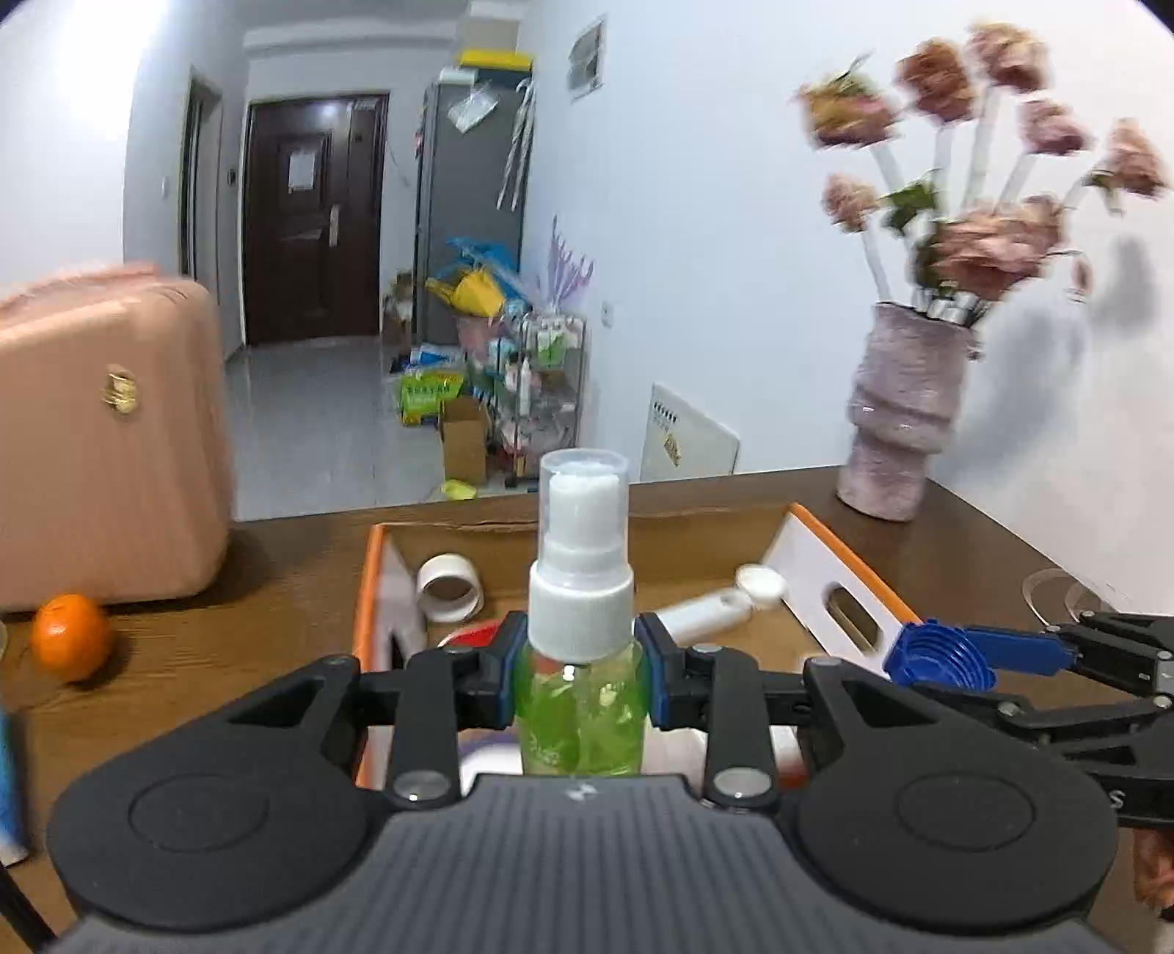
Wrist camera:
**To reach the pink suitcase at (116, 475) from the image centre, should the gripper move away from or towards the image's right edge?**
away from

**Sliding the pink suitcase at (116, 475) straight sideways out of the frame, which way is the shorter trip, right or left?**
left

